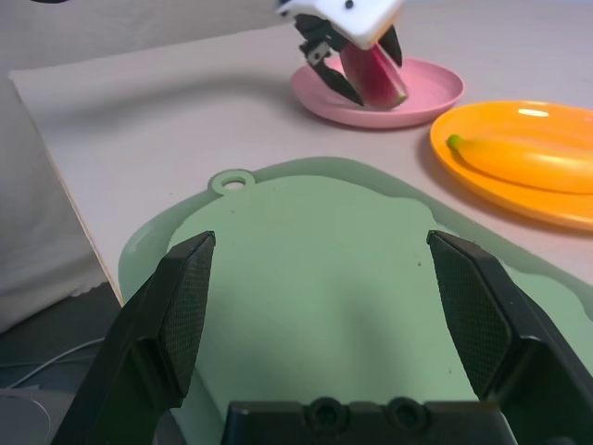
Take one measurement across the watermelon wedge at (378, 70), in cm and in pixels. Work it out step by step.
True span ≈ 4.4 cm
Edge pixels: (355, 87), (392, 61)
Span in the image = √((392 − 355)² + (87 − 61)²) = 45 px
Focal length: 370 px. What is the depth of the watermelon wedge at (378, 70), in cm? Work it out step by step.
Distance from the camera = focal length × true span ÷ span in the image = 370 × 4.4 ÷ 45 = 36.2 cm
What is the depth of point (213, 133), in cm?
38.9
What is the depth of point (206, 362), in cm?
18.7
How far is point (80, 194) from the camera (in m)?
0.307
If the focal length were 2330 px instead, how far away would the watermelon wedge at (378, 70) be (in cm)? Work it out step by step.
Distance from the camera = focal length × true span ÷ span in the image = 2330 × 4.4 ÷ 45 = 227.8 cm
